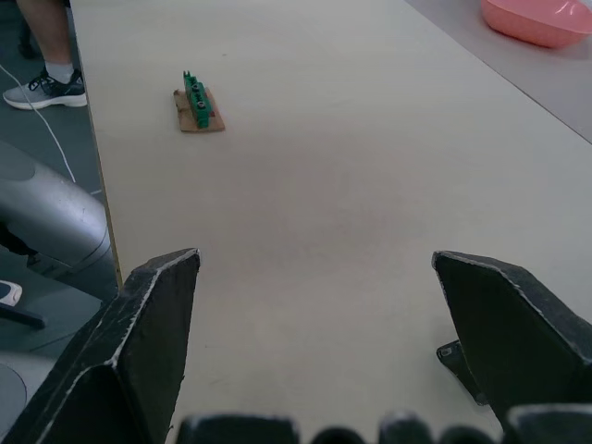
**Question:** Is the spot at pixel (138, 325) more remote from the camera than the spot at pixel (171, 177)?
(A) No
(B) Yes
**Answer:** A

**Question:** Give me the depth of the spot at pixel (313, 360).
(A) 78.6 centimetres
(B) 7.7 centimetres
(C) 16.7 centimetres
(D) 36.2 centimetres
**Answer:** C

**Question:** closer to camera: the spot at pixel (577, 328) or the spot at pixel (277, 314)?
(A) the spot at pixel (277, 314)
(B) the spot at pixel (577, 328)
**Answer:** B

